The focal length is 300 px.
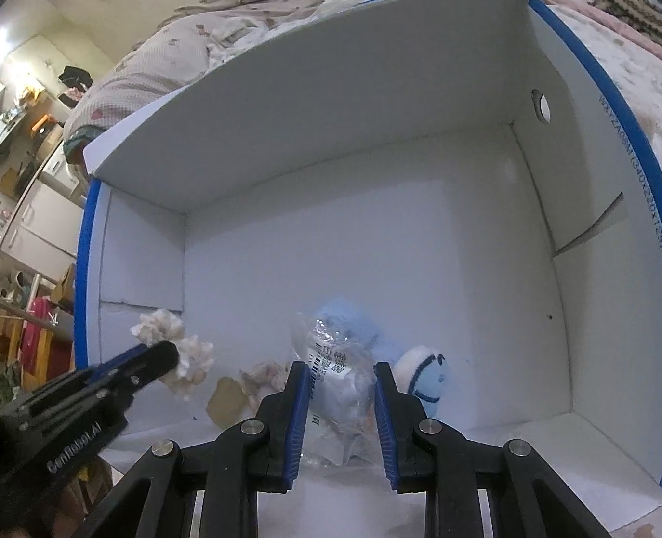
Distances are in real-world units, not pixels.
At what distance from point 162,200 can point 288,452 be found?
0.271m

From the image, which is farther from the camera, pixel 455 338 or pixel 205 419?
pixel 205 419

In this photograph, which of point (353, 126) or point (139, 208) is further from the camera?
point (139, 208)

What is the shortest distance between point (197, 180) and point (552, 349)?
302mm

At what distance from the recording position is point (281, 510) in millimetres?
96

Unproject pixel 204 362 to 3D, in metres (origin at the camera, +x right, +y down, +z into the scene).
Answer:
(-0.085, 0.061, 0.177)

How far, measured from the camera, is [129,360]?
12.9 cm

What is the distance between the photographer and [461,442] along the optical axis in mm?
64

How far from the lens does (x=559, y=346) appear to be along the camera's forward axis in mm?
141

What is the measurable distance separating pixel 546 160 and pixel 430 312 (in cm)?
12.7

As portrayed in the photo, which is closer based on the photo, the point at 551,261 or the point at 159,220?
the point at 551,261

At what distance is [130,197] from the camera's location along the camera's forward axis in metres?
0.227

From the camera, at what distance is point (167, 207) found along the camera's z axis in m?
0.271

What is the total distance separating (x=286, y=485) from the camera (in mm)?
60

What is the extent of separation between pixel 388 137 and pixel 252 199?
5.09 inches

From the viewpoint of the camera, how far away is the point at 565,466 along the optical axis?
0.079 metres

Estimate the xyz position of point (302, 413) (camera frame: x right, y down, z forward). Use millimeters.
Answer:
(-10, 49, 93)

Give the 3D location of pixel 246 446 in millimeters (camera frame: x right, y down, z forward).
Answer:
(-23, 47, 67)

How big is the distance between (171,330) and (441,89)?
0.232 m

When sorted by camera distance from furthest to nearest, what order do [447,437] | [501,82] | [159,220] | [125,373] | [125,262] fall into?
[159,220], [125,262], [501,82], [125,373], [447,437]

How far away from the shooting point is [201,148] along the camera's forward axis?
0.649ft

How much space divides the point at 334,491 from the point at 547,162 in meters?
0.222

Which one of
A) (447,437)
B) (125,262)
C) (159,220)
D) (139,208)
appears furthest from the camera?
(159,220)
